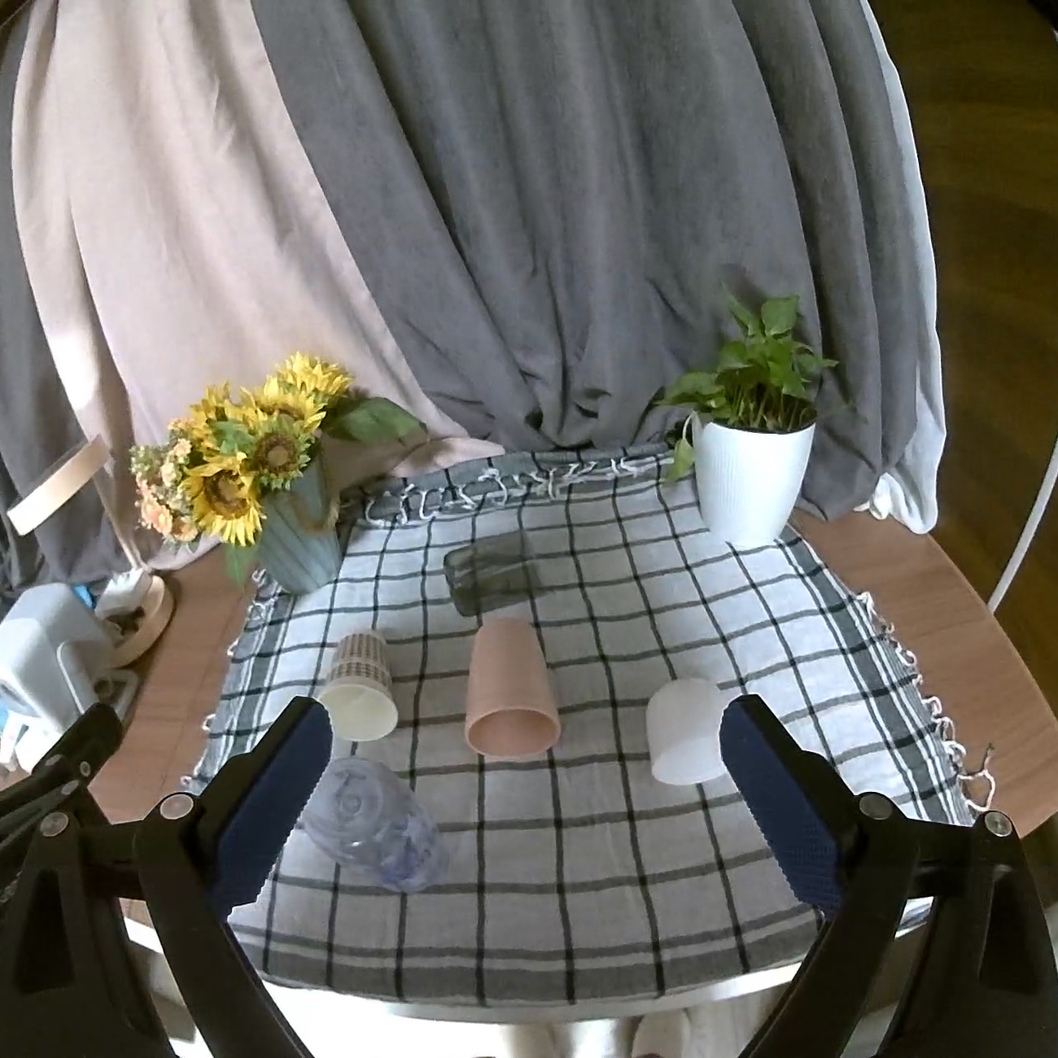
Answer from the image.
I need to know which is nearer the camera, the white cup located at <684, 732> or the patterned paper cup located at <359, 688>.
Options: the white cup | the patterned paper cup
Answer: the white cup
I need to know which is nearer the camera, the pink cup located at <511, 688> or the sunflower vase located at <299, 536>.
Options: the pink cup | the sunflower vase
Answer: the pink cup
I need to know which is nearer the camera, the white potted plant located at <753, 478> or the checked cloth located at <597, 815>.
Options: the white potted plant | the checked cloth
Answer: the checked cloth
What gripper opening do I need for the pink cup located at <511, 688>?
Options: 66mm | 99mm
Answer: 66mm
